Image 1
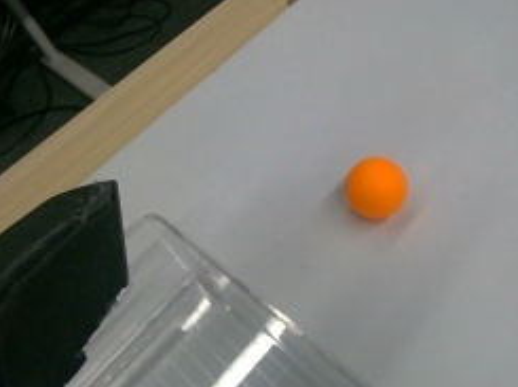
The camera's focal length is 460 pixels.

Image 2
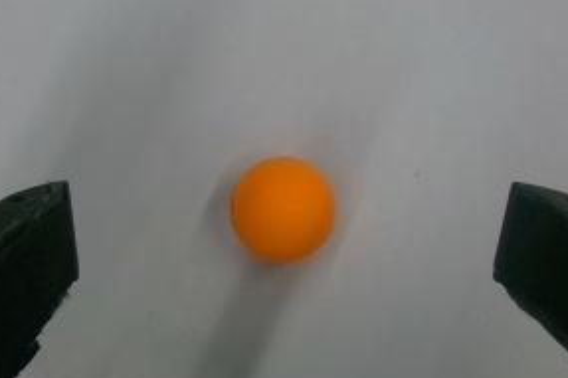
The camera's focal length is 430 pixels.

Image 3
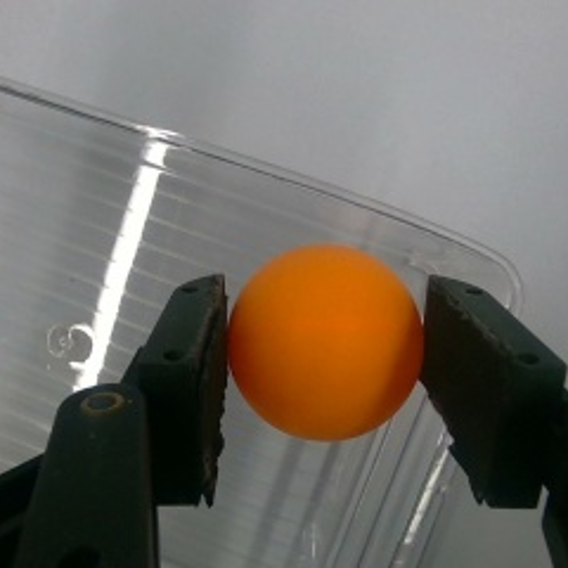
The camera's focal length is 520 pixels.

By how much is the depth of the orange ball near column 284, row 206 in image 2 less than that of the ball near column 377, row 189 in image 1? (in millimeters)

136

